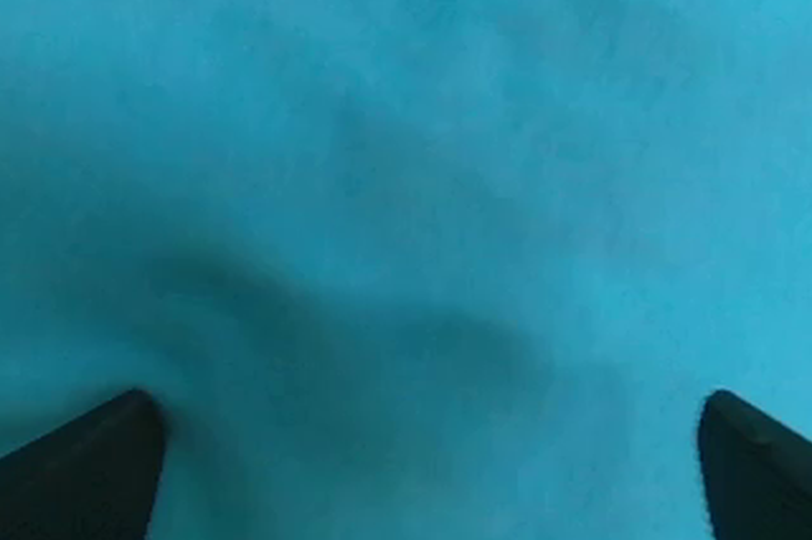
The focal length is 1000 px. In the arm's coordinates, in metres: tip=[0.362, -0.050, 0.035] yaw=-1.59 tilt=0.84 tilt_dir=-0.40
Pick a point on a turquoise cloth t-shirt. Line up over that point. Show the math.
Turquoise cloth t-shirt: at (110, 39)
Where the gripper would land: (382, 391)
Error right in the picture ~ -0.041 m
Error up in the picture ~ 0.055 m
Picture right, in the arm's axes = (cos(yaw), sin(yaw)) = (cos(-1.59), sin(-1.59)) = (-0.019, -1.000)
Picture up, in the arm's axes = (-sin(yaw), cos(yaw)) = (1.000, -0.019)
Move = error right * picture right + error up * picture up = -0.041 * (-0.019, -1.000) + 0.055 * (1.000, -0.019) = (0.056, 0.040) m
Target = tip + move = (0.362, -0.050) + (0.056, 0.040) = (0.418, -0.010) m
Length of the move = sqrt(0.056**2 + 0.040**2) = 0.069 m
Lined up before moving (within 0.02 m)? 0.069 >= 0.02, so no
